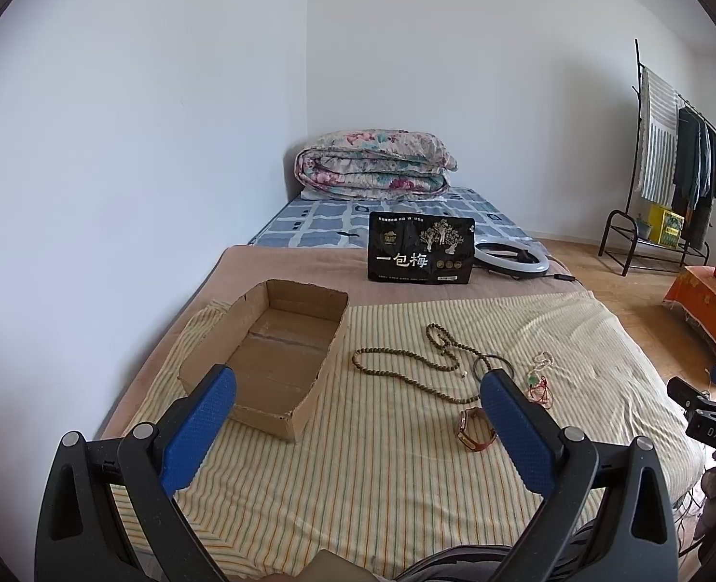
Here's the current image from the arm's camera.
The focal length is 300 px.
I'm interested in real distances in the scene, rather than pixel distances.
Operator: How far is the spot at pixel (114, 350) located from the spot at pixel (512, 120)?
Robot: About 209.5 cm.
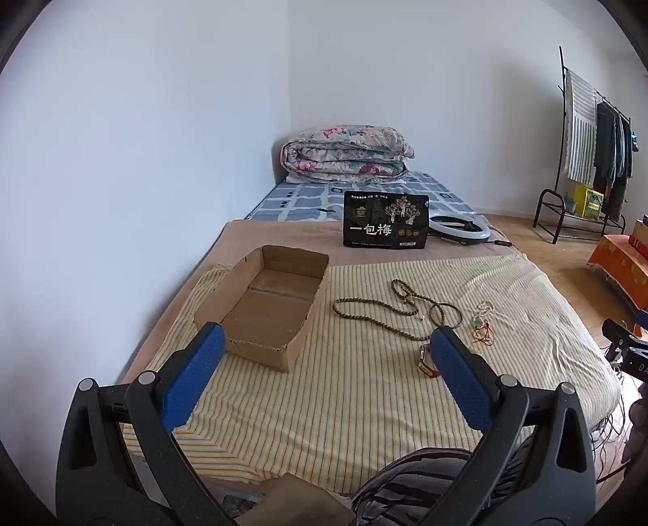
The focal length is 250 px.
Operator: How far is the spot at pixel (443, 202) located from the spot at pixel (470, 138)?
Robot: About 98.4 cm.
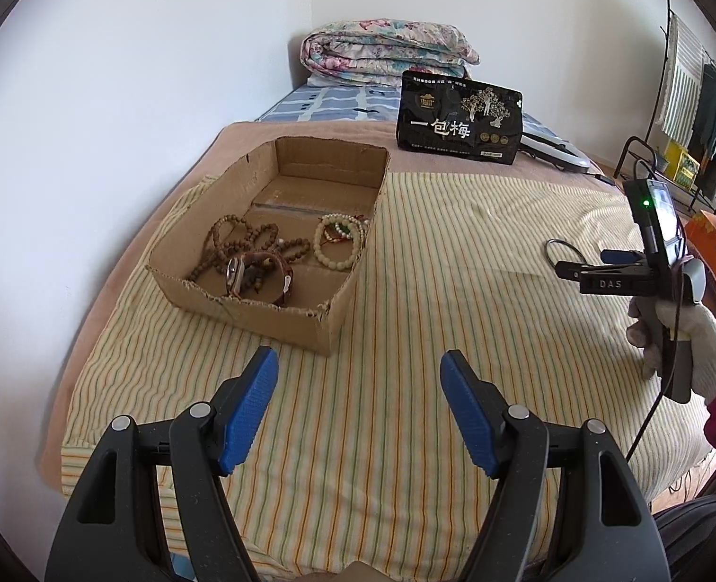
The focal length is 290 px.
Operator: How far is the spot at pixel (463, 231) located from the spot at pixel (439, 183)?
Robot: About 11.3 cm.
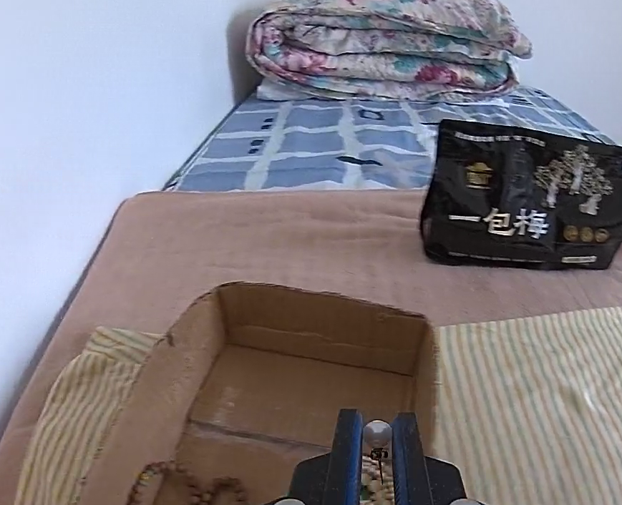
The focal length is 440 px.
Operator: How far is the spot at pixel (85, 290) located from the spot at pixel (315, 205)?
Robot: About 29.4 cm.
